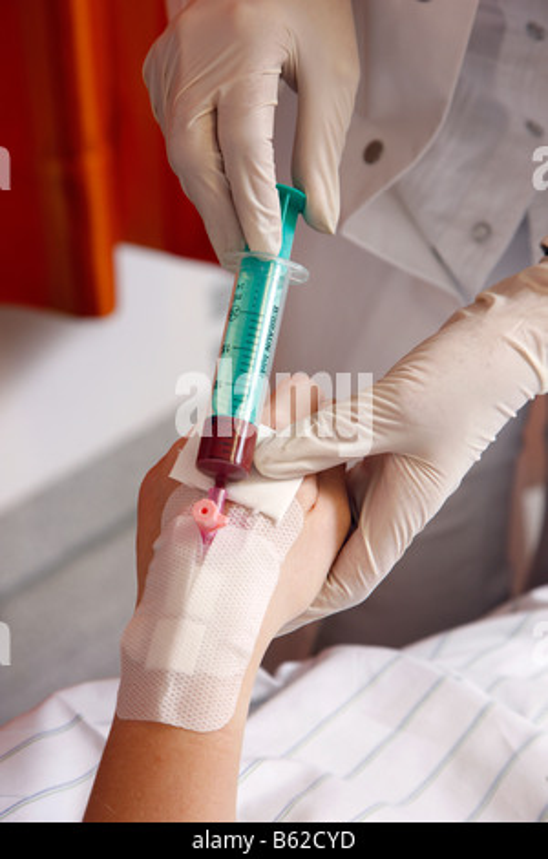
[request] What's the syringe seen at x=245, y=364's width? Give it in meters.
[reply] 0.019 m
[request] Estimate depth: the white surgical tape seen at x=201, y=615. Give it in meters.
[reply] 0.419 m
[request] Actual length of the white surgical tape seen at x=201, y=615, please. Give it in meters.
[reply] 0.079 m
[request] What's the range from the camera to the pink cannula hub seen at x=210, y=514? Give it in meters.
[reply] 0.423 m
